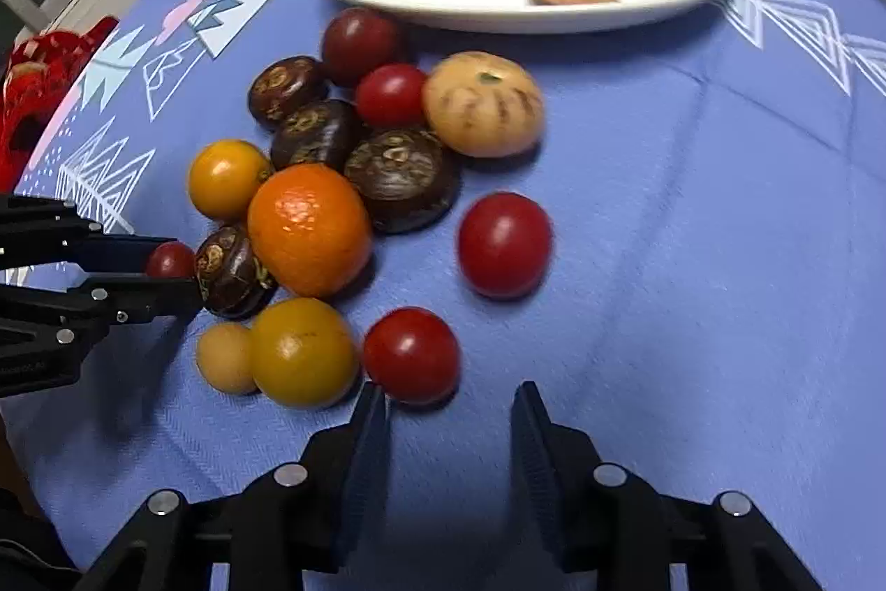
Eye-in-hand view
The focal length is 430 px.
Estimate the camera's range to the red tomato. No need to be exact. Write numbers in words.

One hundred twenty-five millimetres.

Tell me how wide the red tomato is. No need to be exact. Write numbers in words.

Thirty millimetres.

